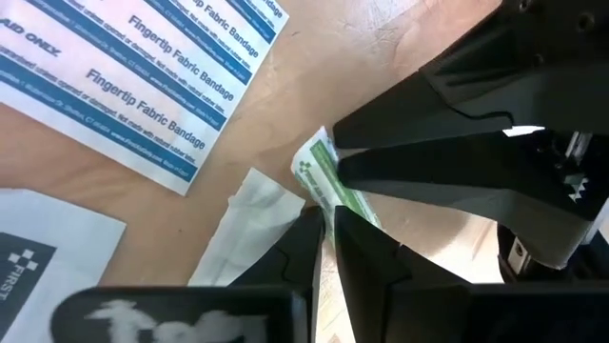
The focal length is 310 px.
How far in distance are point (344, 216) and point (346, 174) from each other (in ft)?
0.07

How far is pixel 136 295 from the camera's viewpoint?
0.113 ft

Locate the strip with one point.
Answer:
(324, 176)

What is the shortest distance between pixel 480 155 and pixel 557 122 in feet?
0.07

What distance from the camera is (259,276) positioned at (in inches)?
2.39

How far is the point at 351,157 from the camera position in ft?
0.38

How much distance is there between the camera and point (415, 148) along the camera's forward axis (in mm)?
108

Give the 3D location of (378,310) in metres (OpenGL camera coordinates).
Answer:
(0.016, -0.030, -0.065)

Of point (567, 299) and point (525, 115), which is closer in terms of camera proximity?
point (567, 299)

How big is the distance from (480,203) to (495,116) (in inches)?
1.17

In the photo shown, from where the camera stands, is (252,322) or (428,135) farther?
(428,135)

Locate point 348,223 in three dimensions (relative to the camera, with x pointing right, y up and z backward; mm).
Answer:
(13, -16, -90)

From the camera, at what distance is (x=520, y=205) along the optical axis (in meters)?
0.10

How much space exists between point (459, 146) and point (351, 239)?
5.1 centimetres

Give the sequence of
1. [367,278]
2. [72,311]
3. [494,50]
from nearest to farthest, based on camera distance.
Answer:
[72,311] → [367,278] → [494,50]

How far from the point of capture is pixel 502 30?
3.64 inches

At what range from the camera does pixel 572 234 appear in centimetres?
9.9

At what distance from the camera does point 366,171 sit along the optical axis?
0.11m
